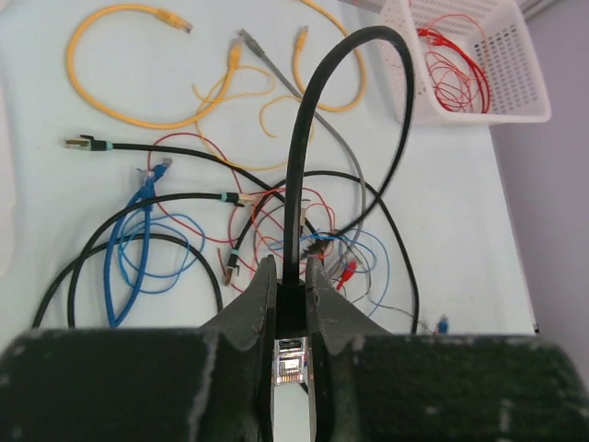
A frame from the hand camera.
Point (x=40, y=130) — depth?
Approximately 361 mm.

For the log: distance between point (x=309, y=234) and point (x=467, y=226)?
Approximately 338 mm.

Please tell me the depth of point (x=47, y=154) as seen from the camera.
Approximately 360 mm.

Of point (x=467, y=226) and point (x=163, y=24), which is a longer way from the camera?
Point (x=467, y=226).

How far into the scene is point (x=272, y=168), counting from the camera?
Approximately 482 mm.

How far apart, point to point, are point (x=30, y=209) and point (x=272, y=168)?
Approximately 270 mm.

Estimate, in the real 3D scene, the distance from point (x=163, y=24) to point (x=47, y=154).
Approximately 218 mm.

